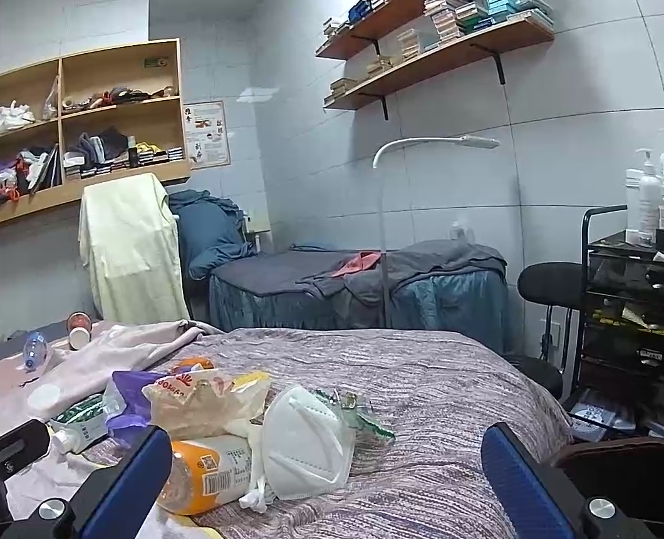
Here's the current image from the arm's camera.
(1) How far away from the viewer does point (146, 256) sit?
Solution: It's 1.60 m away.
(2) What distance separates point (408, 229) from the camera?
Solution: Its depth is about 1.81 m.
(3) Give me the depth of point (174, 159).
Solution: The depth is 2.03 m.
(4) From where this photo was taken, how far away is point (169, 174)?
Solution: Approximately 1.92 m.
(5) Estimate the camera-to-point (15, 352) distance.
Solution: It's about 0.98 m away.
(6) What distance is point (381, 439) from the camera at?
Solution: Somewhere near 0.36 m.
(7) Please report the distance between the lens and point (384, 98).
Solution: About 1.75 m from the camera.
